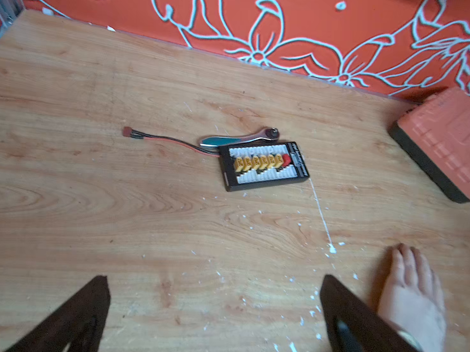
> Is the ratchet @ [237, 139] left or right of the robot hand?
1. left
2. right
2
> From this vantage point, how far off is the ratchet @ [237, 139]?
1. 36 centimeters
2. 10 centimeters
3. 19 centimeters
1
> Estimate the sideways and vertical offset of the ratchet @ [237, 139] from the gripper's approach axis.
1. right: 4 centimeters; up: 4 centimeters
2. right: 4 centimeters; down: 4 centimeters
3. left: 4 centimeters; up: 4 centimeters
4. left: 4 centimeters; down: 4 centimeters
2
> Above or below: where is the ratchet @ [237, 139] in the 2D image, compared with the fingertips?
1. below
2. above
2
